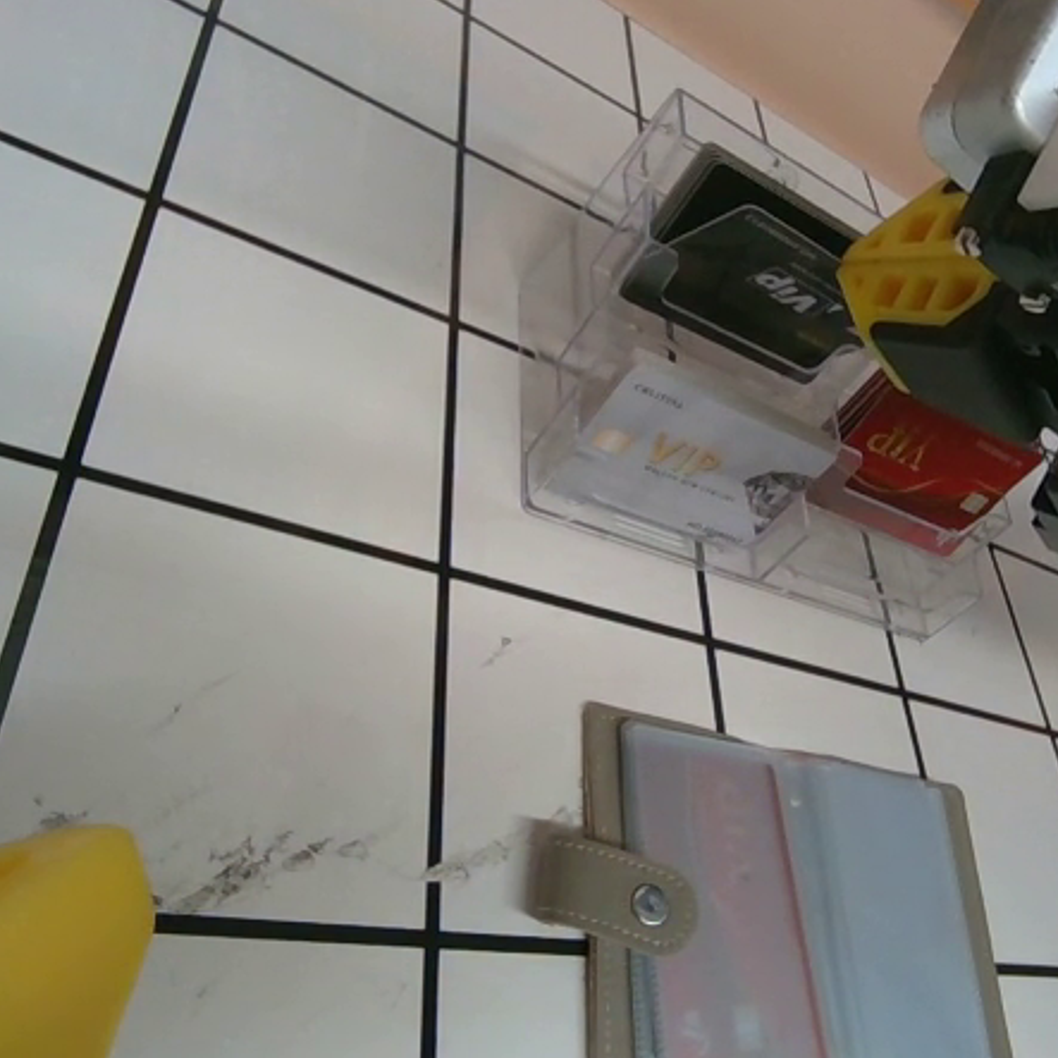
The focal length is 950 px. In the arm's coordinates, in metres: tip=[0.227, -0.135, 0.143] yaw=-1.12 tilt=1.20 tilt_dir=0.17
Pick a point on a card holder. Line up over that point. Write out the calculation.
Card holder: pixel (779, 906)
Going straight down, the gripper lands at: (206, 1045)
Offset right in the image ≈ 0.149 m
Offset up in the image ≈ 0.048 m
Image right, in the arm's axes = (cos(yaw), sin(yaw)) = (cos(-1.12), sin(-1.12)) = (0.436, -0.900)
Image up, in the arm's axes = (-sin(yaw), cos(yaw)) = (0.900, 0.436)
Move = offset right · image right + offset up · image up = 0.149 · (0.436, -0.900) + 0.048 · (0.900, 0.436) = (0.108, -0.113) m
Goal = tip + move = (0.227, -0.135) + (0.108, -0.113) = (0.335, -0.248) m
Length of the move = √(0.108² + (-0.113)²) = 0.156 m
Already lined up (within 0.02 m)? 0.156 ≥ 0.02, so no
